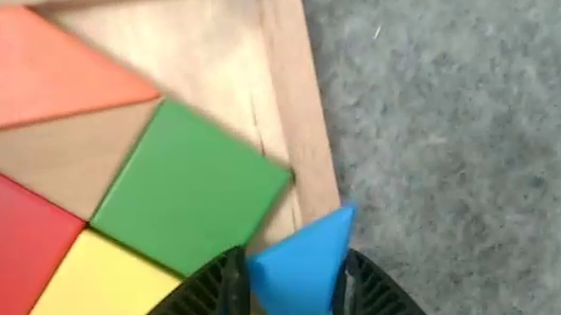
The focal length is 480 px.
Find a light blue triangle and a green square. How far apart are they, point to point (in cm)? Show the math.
Light blue triangle: pixel (302, 281), depth ≈ 12.2 cm
Green square: pixel (191, 186), depth ≈ 14.0 cm
Gap across the image ≈ 4.0 cm
Depth gap = 14.0 − 12.2 = 1.8 cm
Distance = √(gap across the image² + depth gap²) = √(4.0² + 1.8²) = 4.4 cm
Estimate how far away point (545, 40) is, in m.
0.166
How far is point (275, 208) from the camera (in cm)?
15.1
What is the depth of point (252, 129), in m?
0.146
